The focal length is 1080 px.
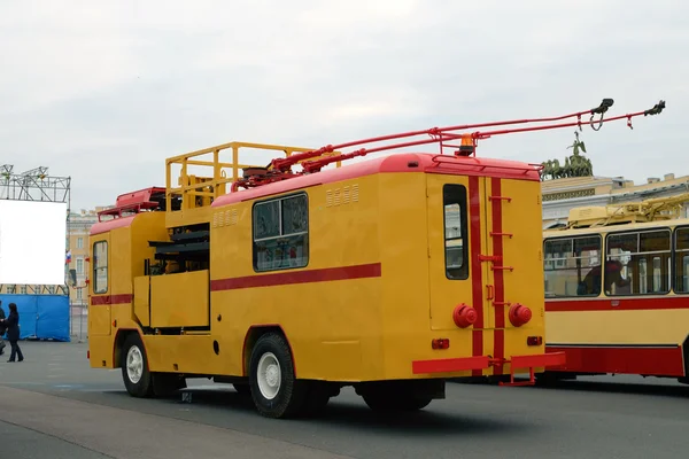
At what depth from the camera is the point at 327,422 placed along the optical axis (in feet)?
41.6

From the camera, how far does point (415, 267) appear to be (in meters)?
11.4

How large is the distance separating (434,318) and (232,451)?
2595mm

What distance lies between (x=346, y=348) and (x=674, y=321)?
7.14 m

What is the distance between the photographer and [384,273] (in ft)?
36.9

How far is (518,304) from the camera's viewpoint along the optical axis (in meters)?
12.1

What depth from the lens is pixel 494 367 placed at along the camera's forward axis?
11781 mm

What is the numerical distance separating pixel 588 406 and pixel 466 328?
14.4 feet

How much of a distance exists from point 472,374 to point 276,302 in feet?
8.94

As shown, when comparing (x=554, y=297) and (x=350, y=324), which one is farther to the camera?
(x=554, y=297)

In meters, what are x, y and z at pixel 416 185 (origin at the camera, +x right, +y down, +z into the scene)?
(0.76, -0.47, 11.45)

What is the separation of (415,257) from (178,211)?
5707mm

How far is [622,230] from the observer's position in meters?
17.8

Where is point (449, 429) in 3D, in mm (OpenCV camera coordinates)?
(1176, 2243, 12055)

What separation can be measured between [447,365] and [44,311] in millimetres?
39174

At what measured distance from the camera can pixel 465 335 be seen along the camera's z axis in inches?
456

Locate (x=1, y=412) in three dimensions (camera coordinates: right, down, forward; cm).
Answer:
(-450, 241, 1415)

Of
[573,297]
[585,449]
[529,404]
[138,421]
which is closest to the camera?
[585,449]

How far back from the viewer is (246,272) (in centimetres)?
1365

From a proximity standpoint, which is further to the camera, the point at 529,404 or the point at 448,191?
the point at 529,404

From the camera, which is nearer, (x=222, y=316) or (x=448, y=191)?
(x=448, y=191)

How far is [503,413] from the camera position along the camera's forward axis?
1401 cm

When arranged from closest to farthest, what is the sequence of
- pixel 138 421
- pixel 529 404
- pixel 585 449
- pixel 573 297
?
pixel 585 449 → pixel 138 421 → pixel 529 404 → pixel 573 297
